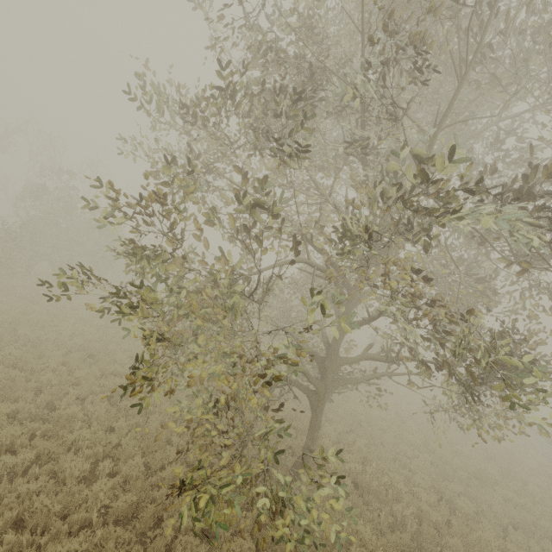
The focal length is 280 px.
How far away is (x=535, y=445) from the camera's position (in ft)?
61.2

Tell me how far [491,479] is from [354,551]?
956 centimetres

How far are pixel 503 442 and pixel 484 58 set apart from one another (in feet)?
69.6

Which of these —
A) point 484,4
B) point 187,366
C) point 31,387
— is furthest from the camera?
point 31,387

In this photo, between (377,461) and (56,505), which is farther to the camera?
(377,461)

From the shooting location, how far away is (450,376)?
19.6ft

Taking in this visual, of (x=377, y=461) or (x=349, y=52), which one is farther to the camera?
(x=377, y=461)

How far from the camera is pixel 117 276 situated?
2527cm

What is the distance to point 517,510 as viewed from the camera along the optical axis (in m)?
11.3

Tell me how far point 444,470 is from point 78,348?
17.0 metres

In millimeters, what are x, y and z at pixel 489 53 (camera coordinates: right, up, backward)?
(5242, 5454, -6777)

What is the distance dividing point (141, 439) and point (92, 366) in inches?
165

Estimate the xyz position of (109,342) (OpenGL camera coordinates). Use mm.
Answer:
(-8168, -3271, -13508)

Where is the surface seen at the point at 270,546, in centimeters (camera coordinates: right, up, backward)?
(-13, -639, -652)

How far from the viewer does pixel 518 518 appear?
10.3m

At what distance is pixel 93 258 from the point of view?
71.8 ft

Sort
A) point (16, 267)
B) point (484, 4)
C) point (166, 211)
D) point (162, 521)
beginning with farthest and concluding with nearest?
point (16, 267) > point (484, 4) > point (162, 521) > point (166, 211)

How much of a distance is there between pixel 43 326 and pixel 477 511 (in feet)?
65.7

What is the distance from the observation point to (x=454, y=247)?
951 cm

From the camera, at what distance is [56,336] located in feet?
41.1

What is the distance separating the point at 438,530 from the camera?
9.09 m

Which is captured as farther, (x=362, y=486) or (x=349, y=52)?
(x=362, y=486)

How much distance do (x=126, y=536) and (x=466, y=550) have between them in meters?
9.52
